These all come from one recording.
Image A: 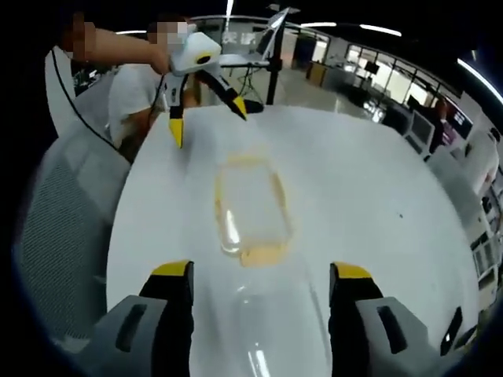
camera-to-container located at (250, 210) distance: 25.6 cm
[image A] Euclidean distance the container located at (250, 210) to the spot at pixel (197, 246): 9.7 cm
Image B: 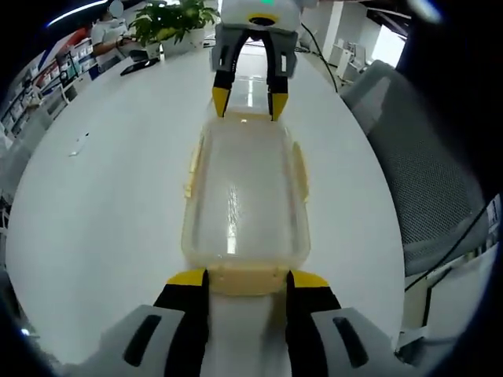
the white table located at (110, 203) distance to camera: 15.4 cm
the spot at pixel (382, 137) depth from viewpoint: 25.5 cm
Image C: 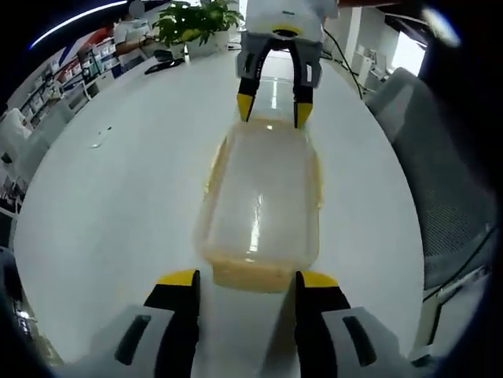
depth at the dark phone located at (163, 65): 46.1 cm
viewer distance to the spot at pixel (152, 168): 18.4 cm
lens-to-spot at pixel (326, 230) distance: 14.6 cm
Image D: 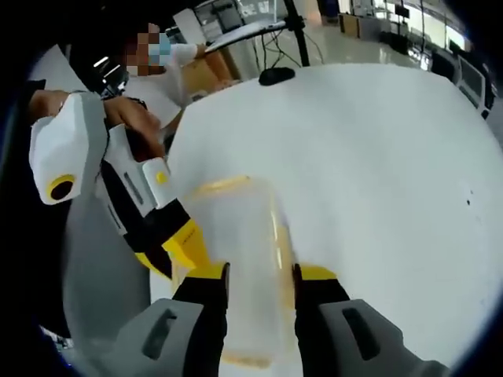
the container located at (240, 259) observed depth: 19.8 cm
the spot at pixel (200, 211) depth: 25.0 cm
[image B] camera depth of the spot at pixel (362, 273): 14.1 cm
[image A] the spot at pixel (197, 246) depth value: 20.9 cm
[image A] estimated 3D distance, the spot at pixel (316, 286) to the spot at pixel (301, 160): 25.3 cm
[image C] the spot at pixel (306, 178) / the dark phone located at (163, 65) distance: 72.0 cm
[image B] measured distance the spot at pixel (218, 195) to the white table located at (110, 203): 14.4 cm
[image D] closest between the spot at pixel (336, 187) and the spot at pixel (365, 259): The spot at pixel (365, 259)
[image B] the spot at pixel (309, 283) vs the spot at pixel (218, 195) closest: The spot at pixel (309, 283)
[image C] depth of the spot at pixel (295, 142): 20.5 cm
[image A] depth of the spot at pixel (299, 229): 24.3 cm
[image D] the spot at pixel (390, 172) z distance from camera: 18.4 cm
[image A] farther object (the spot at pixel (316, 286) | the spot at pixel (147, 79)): The spot at pixel (147, 79)
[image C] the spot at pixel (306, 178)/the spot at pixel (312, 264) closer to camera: The spot at pixel (312, 264)
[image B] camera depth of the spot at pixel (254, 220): 14.8 cm
